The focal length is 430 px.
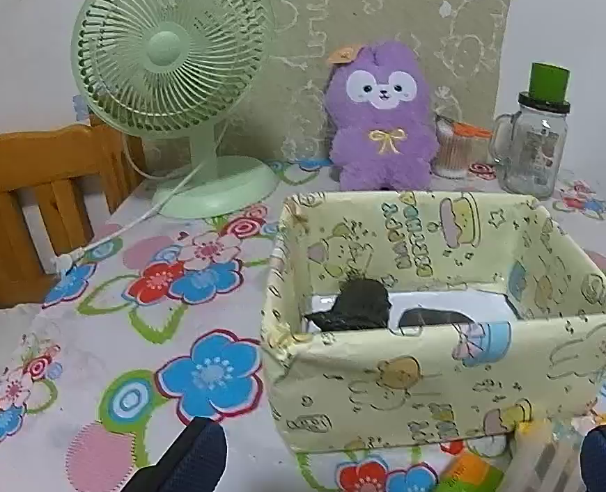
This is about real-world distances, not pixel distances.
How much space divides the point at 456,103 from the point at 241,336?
0.488 meters

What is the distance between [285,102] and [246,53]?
21.9 centimetres

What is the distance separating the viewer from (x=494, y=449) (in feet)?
0.724

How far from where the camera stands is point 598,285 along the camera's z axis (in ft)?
0.675

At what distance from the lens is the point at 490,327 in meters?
0.178

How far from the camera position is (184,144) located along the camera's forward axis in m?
0.664

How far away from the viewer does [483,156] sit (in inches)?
23.07

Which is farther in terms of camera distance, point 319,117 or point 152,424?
point 319,117

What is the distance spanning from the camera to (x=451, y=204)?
30.7cm

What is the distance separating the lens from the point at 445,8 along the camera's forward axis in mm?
534

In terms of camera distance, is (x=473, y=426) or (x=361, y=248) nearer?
(x=473, y=426)

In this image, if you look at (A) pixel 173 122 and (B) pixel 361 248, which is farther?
(A) pixel 173 122

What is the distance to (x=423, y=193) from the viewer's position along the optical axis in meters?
0.307

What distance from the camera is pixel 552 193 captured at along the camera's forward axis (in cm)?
52.0

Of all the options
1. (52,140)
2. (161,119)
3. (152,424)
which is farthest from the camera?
(52,140)

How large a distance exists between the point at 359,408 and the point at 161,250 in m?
0.326

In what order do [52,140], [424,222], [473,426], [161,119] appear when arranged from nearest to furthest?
[473,426], [424,222], [161,119], [52,140]

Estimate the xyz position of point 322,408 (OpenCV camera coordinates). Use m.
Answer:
(0.008, 0.080, 0.203)

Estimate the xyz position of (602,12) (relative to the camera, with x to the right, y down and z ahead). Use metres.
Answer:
(0.444, -0.404, 0.489)

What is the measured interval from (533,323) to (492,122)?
52.9cm

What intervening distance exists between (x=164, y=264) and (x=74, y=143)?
13.97 inches

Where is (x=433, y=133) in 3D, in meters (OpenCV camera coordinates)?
(0.169, -0.156, 0.546)

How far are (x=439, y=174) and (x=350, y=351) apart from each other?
0.473 metres
